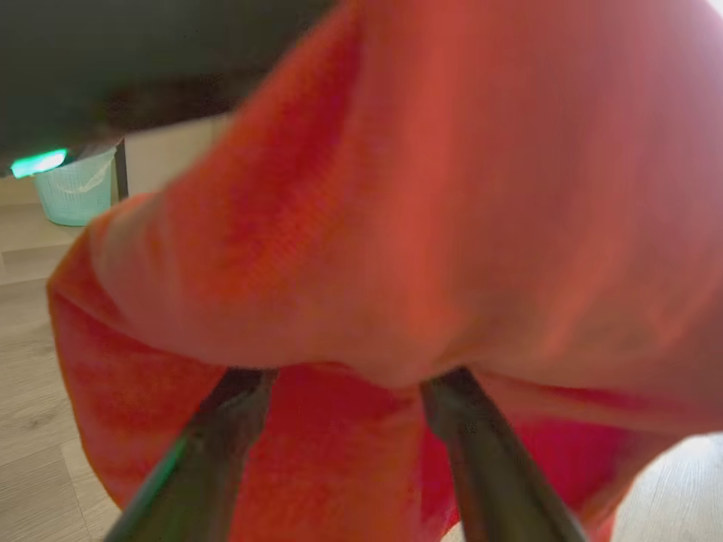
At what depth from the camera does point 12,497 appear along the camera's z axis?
478 millimetres

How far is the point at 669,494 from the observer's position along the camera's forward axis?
2.466ft

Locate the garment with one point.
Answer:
(428,225)

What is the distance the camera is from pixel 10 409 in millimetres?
588

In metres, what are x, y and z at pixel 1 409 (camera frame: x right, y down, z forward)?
(-0.615, 0.237, 0.587)

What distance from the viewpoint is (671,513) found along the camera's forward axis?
716 mm

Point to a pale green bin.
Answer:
[77, 187]

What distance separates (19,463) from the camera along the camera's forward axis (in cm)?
52.1

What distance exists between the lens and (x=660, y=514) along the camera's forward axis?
2.315 feet

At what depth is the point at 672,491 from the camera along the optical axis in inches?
30.06

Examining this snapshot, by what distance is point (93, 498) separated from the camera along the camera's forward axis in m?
0.495
